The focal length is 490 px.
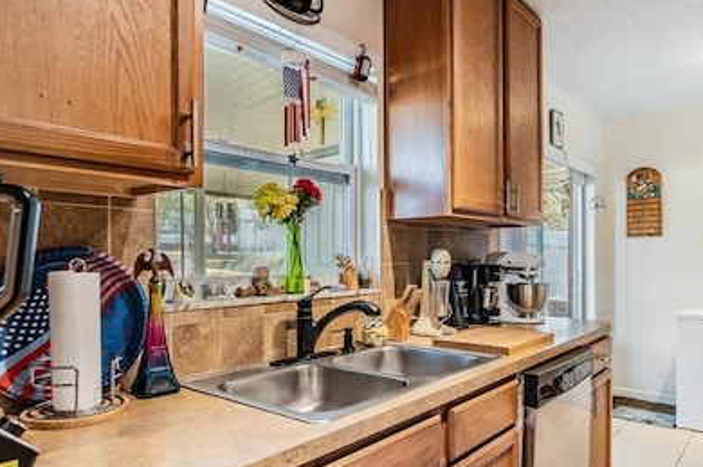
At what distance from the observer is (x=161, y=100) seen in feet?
3.57

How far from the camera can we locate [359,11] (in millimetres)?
2038

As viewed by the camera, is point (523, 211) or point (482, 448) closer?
point (482, 448)

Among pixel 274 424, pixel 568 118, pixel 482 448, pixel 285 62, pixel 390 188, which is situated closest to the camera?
pixel 274 424

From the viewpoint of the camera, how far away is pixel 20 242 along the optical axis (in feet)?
2.65

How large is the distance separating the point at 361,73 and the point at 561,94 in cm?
224

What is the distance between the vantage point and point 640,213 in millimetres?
3873

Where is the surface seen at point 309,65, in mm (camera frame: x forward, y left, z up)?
(1826, 136, 587)

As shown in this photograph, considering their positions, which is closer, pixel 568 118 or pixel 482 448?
pixel 482 448

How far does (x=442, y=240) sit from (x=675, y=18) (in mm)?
1681

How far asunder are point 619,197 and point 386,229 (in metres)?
2.90

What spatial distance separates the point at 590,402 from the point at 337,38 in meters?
1.79

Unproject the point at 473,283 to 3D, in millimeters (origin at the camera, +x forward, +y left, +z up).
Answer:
(2359, -606, -252)

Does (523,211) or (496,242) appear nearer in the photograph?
(523,211)

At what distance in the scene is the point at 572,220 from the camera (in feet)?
13.2

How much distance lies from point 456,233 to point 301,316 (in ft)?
3.79

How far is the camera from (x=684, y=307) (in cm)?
363

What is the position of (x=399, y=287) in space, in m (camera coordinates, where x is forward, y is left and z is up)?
(2.13, -0.22, -0.24)

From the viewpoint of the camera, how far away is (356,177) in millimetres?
2075

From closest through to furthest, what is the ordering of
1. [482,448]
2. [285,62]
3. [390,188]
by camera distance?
[482,448] < [285,62] < [390,188]

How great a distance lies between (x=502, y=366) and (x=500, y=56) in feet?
4.74

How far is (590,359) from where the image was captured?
76.2 inches

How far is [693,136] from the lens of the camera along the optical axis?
3.68 m
